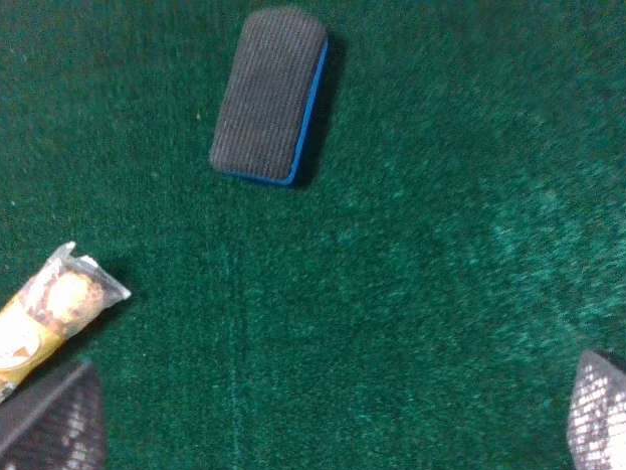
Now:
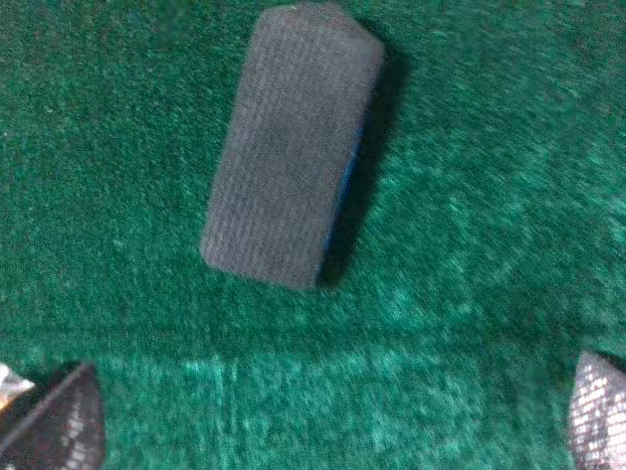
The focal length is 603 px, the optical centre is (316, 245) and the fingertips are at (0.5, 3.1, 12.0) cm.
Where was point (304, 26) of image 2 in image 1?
[275, 17]
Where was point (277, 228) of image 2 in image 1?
[261, 136]
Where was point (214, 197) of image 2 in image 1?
[219, 121]
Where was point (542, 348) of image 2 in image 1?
[455, 214]
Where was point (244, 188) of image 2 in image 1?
[239, 111]
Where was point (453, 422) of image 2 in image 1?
[398, 274]
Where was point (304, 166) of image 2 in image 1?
[278, 95]
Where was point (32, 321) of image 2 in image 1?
[90, 233]
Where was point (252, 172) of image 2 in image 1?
[244, 101]
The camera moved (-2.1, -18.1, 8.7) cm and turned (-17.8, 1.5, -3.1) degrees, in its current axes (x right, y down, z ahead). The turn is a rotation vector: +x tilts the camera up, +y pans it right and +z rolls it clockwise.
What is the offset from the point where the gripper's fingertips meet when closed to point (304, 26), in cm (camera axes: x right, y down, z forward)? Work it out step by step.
Match in image 1: (275, 17)
Lens distortion: small
With the camera's turn undone = (275, 17) rotated by (17.8, -1.5, 3.1) degrees = (270, -239)
Parallax in y = -239 − 26 = -265 px
Pixels from centre = -239 − 245 = -484 px
Depth = (focal length × move down − pixels from centre × move ahead) / parallax = (603 × (-18.1) − (-484) × 8.7) / (-265) = (-10914.3 − (-4210.8)) / (-265) = -6703.5 / (-265) = 25.3 cm
Right of the camera ≈ -0.5 cm
Down from the camera ≈ -9.0 cm
From the fingertips = (right, down, depth) − fingertips = (-0.5, -9.0, 25.3) − (0.5, 3.1, 12.0) = (-1.0, -12.1, 13.3) cm
Between the fingers? no
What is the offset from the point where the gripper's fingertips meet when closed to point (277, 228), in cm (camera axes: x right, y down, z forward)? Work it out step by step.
Match in image 1: (261, 136)
Lens distortion: small
With the camera's turn undone = (261, 136) rotated by (17.8, -1.5, 3.1) degrees = (250, -81)
Parallax in y = -81 − 228 = -309 px
Pixels from centre = -81 − 245 = -326 px
Depth = (focal length × move down − pixels from centre × move ahead) / parallax = (603 × (-18.1) − (-326) × 8.7) / (-309) = (-10914.3 − (-2836.2)) / (-309) = -8078.1 / (-309) = 26.1 cm
Right of the camera = (x − centre x) × depth / focal length = (277 − 316) × 26.1 / 603 = -1.7 cm
Down from the camera = (y − centre y) × depth / focal length = (228 − 245) × 26.1 / 603 = -0.7 cm
From the fingertips = (right, down, depth) − fingertips = (-1.7, -0.7, 26.1) − (0.5, 3.1, 12.0) = (-2.2, -3.8, 14.1) cm
Between the fingers? no
